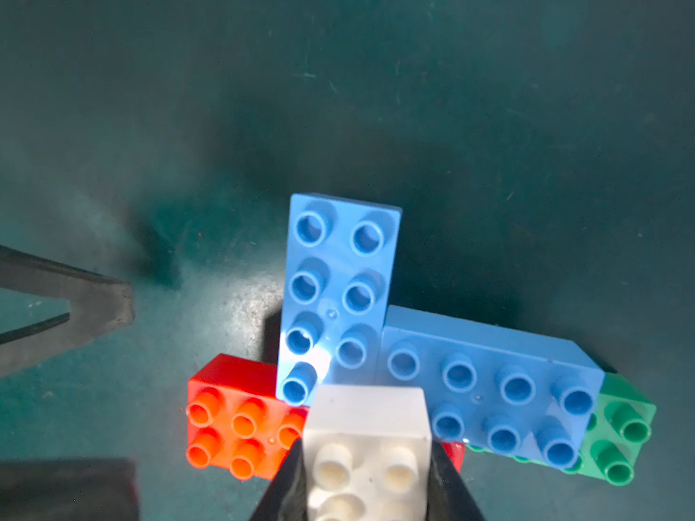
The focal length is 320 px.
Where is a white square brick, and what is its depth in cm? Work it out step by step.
Location: (367, 431)
Edges: (304, 463), (428, 468)
Span in the image = √((428 − 304)² + (468 − 463)²) = 124 px
Physical span ≈ 3.1 cm
Distance from the camera = focal length × physical span / span in the image = 320 × 3.1 / 124 = 8.0 cm
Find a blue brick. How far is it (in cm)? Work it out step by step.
Location: (512, 385)
Edges: (378, 360), (592, 411)
Span in the image = √((592 − 378)² + (411 − 360)²) = 220 px
Physical span ≈ 6.6 cm
Distance from the camera = focal length × physical span / span in the image = 320 × 6.6 / 220 = 9.6 cm
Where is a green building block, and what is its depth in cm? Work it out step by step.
Location: (619, 431)
Edges: (596, 478), (636, 388)
Span in the image = √((636 − 596)² + (478 − 388)²) = 98 px
Physical span ≈ 3.3 cm
Distance from the camera = focal length × physical span / span in the image = 320 × 3.3 / 98 = 10.8 cm
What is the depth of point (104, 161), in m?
0.142
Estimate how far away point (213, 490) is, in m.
0.173
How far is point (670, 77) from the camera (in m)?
0.107
